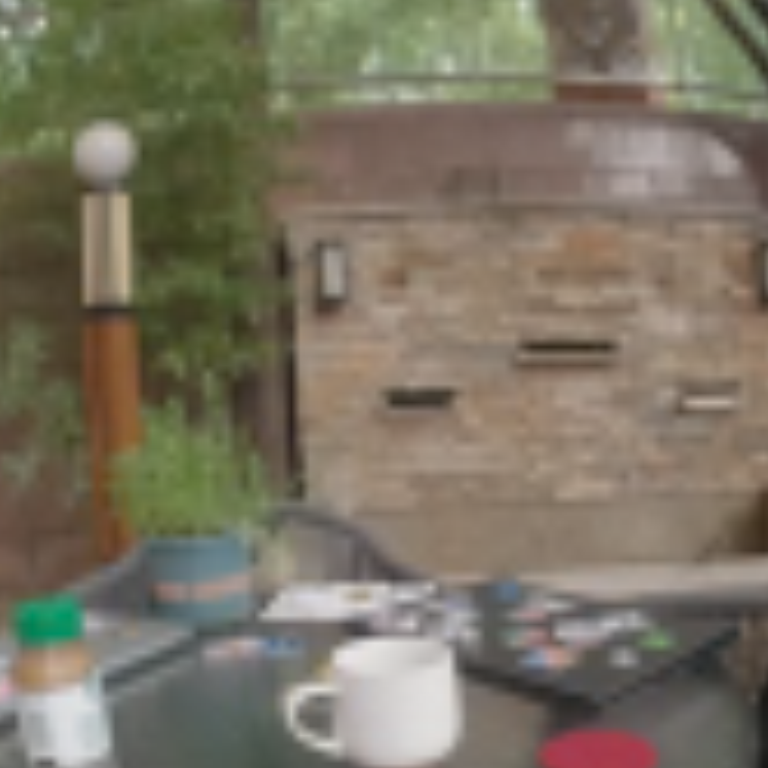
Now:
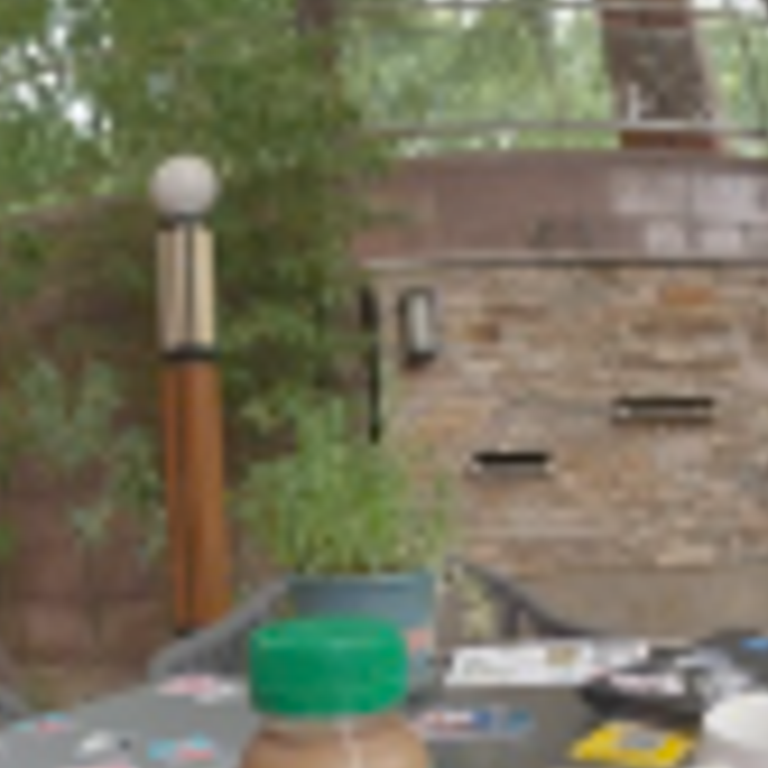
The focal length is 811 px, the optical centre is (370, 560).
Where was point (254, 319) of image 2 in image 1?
[169, 274]
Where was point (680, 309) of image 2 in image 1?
[585, 257]
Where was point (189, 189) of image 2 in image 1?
[108, 156]
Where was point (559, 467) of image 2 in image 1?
[464, 406]
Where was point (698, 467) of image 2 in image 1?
[598, 406]
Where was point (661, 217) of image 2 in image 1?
[574, 168]
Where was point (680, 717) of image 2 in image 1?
hidden
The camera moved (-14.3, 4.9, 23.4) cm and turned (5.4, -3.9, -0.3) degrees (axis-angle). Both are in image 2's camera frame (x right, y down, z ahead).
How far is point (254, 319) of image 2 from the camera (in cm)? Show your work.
Match in image 1: (169, 274)
Lens distortion: too large to triangulate
Depth by eye ≈ 302.2 cm
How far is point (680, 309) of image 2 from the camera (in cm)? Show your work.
Match in image 1: (585, 257)
Lens distortion: too large to triangulate
Depth by eye ≈ 351.4 cm
